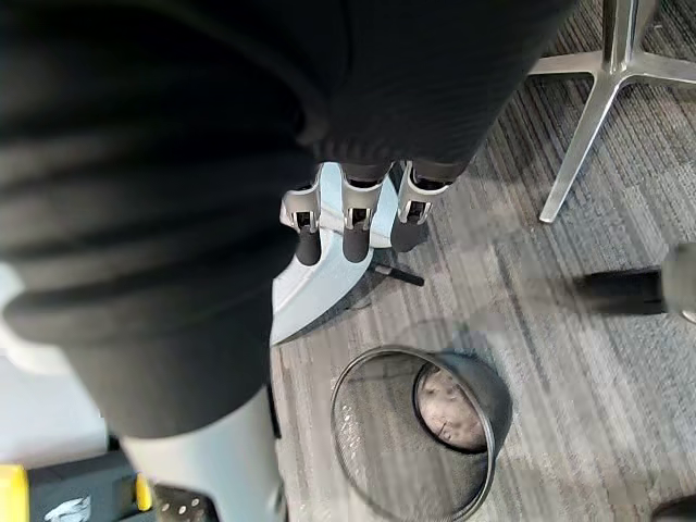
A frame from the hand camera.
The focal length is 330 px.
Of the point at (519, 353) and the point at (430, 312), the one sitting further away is the point at (430, 312).
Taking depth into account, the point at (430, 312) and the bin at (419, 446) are 10.3 in apart.
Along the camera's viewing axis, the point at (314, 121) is 2.4 in out.
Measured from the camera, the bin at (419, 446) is 25.5 in away.
